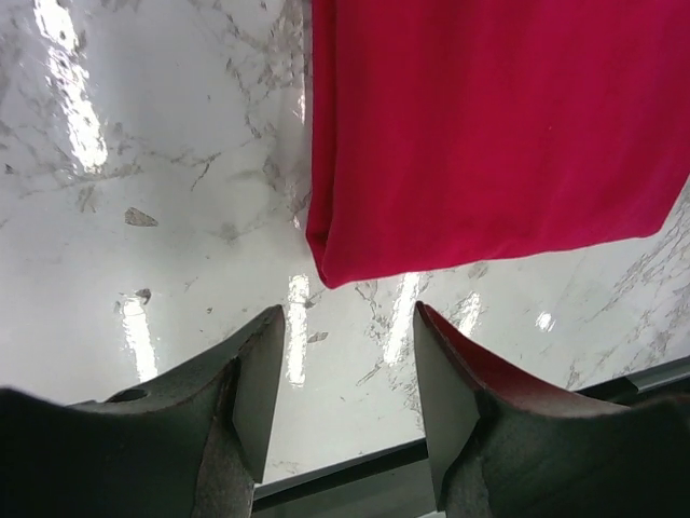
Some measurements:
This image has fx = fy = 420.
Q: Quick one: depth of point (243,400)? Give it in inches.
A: About 3.7 in.
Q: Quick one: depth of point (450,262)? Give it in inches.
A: About 7.2 in.
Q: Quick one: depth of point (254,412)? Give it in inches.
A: About 4.1 in.
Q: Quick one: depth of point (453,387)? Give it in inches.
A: About 3.5 in.
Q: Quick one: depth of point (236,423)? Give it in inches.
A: About 3.5 in.
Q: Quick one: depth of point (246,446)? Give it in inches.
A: About 3.8 in.
